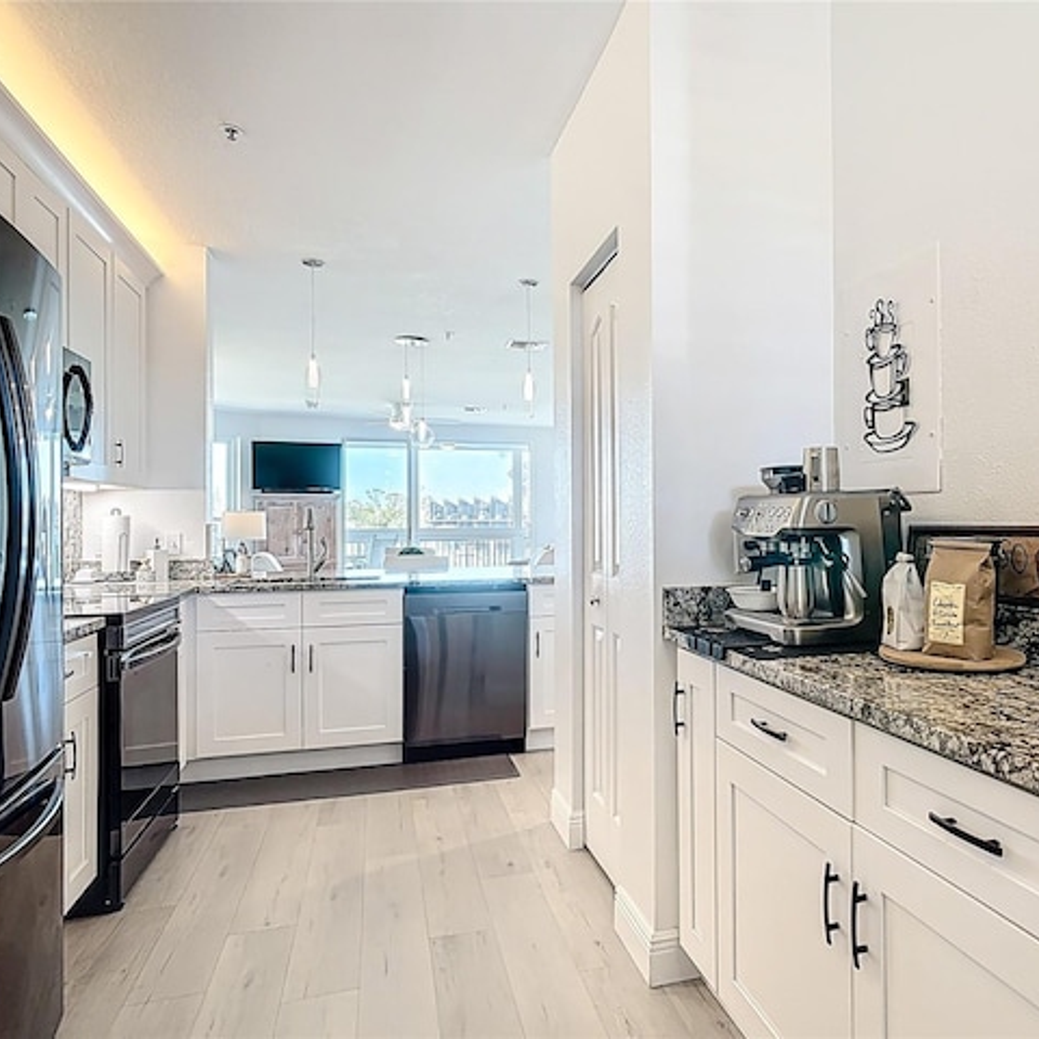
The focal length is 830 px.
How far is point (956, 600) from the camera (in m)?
1.537
